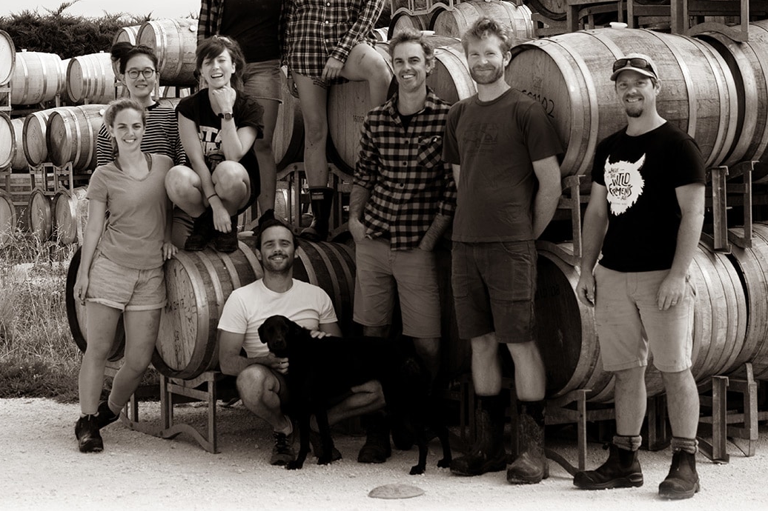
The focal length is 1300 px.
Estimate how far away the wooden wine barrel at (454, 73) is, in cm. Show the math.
Edges: (437, 46), (455, 102)
True size ≈ 29.4 cm
Size in pixels = √((455 - 437)² + (102 - 46)²) = 59 px
Distance from the camera = focal length × true size / size in pixels = 1300 × 29.4 / 59 = 647.8 cm
